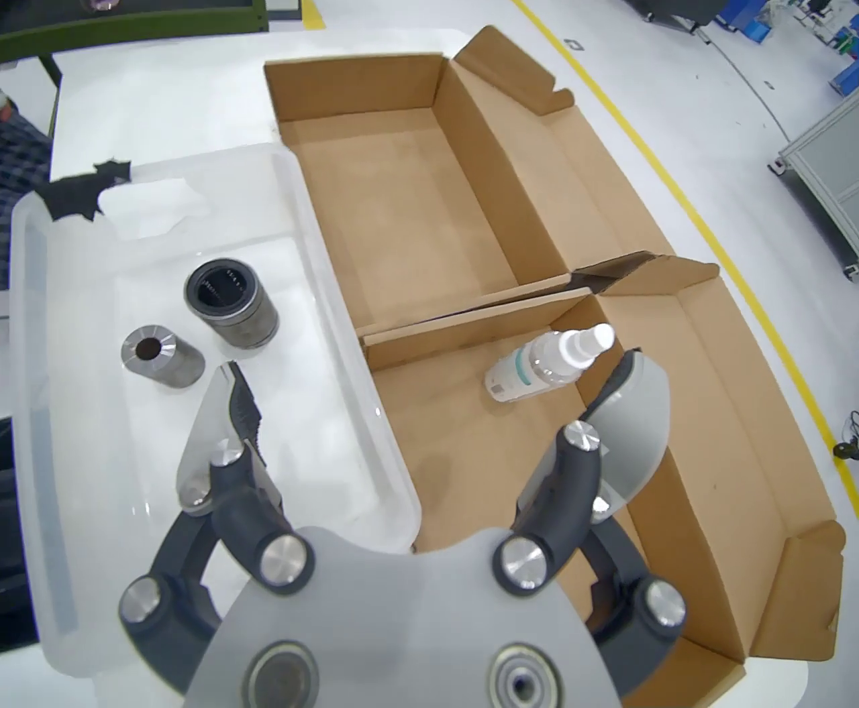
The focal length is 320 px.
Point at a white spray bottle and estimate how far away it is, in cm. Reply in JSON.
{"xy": [547, 365], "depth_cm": 21.7}
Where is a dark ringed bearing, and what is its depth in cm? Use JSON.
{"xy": [231, 312], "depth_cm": 22.5}
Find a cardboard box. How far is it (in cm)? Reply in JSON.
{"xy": [703, 402], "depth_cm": 31.5}
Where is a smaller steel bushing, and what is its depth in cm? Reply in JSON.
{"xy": [162, 356], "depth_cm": 22.6}
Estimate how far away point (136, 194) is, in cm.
23.0
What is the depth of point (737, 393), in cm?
35.8
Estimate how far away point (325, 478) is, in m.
0.265
